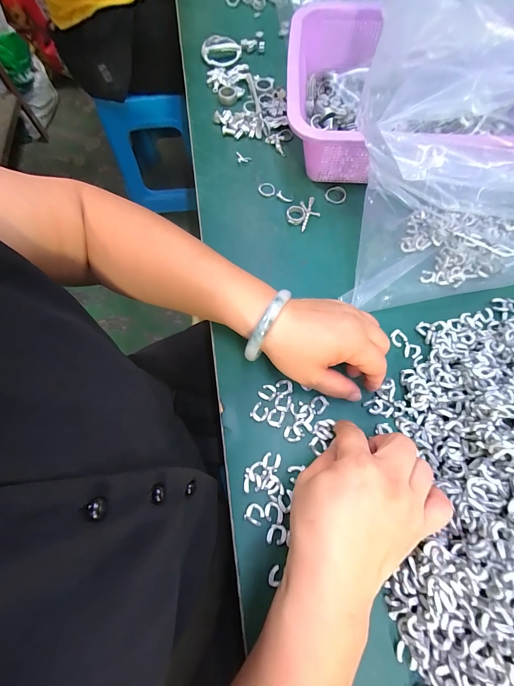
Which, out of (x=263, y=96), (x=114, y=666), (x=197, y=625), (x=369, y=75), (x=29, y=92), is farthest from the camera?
(x=29, y=92)

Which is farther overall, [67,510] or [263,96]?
[263,96]

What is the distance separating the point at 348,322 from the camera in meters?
0.223

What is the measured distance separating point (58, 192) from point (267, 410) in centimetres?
25.5

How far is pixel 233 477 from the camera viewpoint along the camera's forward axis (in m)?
0.254

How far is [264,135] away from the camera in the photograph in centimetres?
38.2

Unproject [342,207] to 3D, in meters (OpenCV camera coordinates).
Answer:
(0.102, -0.162, 0.349)

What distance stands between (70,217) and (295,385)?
241mm

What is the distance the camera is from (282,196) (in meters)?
0.353

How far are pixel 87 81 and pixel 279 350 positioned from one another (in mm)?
935

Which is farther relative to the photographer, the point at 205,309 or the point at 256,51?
the point at 256,51

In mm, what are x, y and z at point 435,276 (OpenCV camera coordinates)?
(193, -72, 314)

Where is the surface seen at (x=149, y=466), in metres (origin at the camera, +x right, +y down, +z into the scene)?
(-0.068, 0.078, 0.184)

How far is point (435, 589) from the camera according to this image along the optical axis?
202 mm

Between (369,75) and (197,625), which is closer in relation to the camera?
(197,625)

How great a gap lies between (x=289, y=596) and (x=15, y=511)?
0.482 ft

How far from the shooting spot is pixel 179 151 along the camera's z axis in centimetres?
123.4

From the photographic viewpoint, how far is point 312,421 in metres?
0.266

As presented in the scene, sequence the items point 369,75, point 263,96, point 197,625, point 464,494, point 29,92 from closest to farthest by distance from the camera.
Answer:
point 464,494, point 197,625, point 369,75, point 263,96, point 29,92

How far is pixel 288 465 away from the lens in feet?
0.842

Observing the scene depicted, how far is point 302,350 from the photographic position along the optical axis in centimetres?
22.3

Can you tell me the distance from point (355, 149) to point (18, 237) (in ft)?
1.013

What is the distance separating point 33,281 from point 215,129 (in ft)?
1.076
